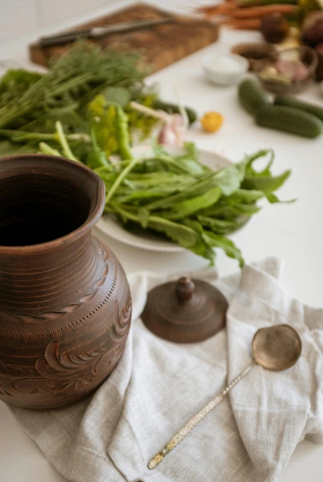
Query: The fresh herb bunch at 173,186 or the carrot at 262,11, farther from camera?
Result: the carrot
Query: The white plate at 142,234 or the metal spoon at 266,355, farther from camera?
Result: the white plate
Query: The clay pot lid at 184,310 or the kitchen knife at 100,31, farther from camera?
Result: the kitchen knife
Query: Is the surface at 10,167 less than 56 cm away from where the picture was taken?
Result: no
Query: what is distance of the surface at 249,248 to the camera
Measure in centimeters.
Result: 97.6 cm
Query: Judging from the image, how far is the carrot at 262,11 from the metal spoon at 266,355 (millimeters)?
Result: 1088 mm
